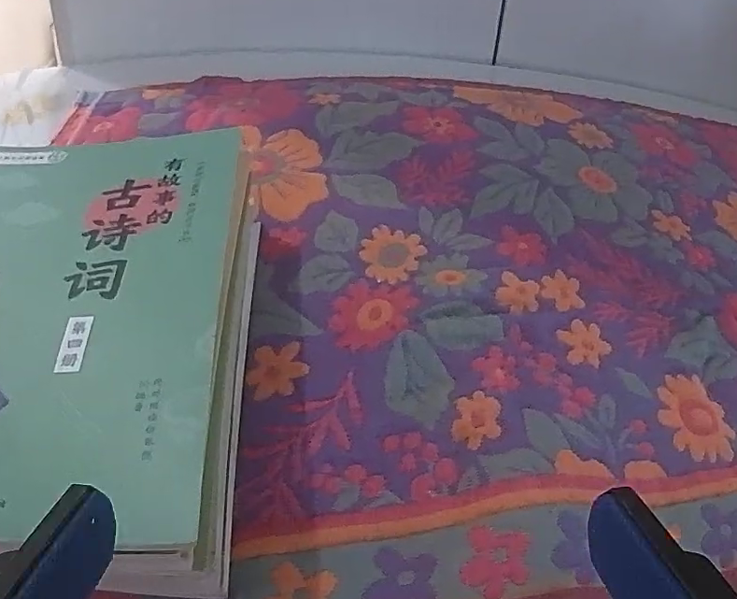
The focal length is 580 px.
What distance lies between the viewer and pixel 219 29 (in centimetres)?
56.5

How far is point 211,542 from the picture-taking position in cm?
16.6

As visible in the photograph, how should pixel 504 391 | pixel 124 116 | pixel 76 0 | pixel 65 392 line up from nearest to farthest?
1. pixel 65 392
2. pixel 504 391
3. pixel 124 116
4. pixel 76 0

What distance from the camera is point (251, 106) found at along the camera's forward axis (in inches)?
17.70

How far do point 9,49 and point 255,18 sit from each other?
217.8cm

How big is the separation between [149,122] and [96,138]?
0.046 m

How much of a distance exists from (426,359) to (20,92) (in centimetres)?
54.3

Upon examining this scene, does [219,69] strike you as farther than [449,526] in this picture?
Yes

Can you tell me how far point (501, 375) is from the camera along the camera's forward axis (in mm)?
270

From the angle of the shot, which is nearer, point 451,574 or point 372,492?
point 451,574

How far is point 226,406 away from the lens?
203mm

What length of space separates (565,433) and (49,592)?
225mm

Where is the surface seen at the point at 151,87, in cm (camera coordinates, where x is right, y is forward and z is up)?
(-20.4, 49.3, 20.4)

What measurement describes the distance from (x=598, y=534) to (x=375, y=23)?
584 mm

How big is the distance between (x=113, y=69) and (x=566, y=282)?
0.515 meters

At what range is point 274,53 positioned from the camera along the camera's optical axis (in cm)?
57.7

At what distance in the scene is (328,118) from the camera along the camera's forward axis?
0.442 metres

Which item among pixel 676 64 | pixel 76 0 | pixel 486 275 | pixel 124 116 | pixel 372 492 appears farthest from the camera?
pixel 676 64

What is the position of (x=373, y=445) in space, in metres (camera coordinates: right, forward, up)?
(0.002, 0.237, -0.061)

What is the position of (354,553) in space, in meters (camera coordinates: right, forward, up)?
(-0.005, 0.200, -0.095)

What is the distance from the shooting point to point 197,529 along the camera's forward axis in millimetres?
142

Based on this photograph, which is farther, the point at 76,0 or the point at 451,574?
the point at 76,0

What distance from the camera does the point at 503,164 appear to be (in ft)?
1.347
